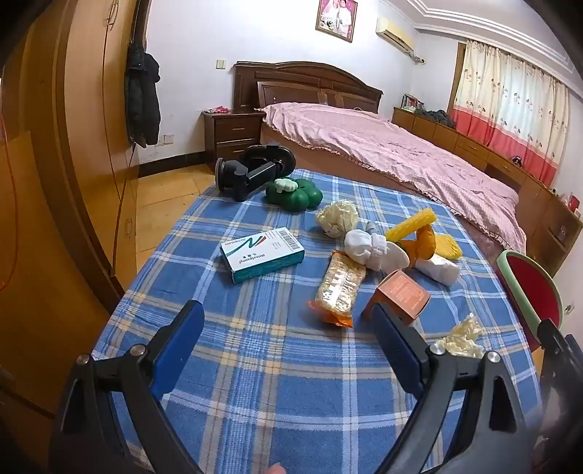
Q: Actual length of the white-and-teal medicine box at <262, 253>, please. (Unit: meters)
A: 0.091 m.
